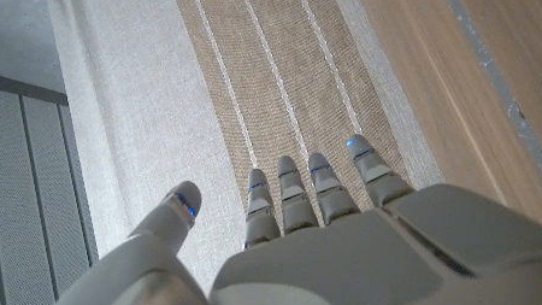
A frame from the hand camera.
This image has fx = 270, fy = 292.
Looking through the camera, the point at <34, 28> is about 110.2 centimetres away.
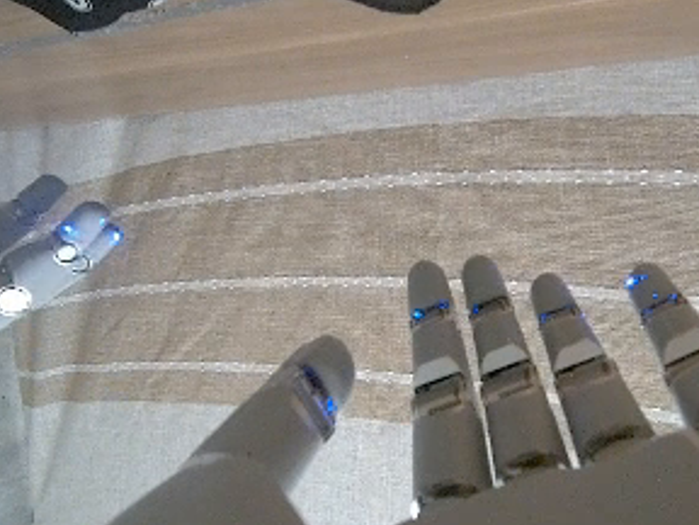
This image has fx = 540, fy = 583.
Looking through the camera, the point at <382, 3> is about 27.6 centimetres away.
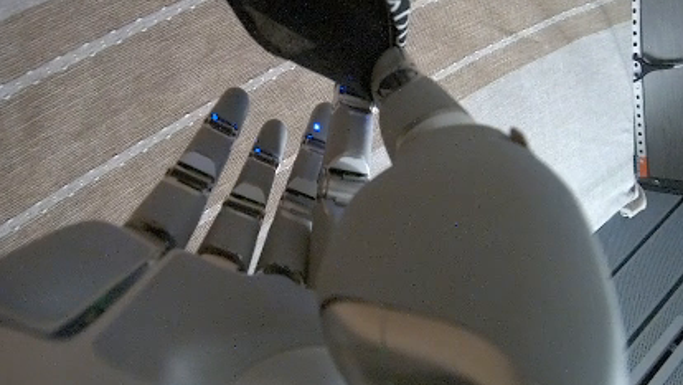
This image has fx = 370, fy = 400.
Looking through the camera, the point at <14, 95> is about 36.1 centimetres away.
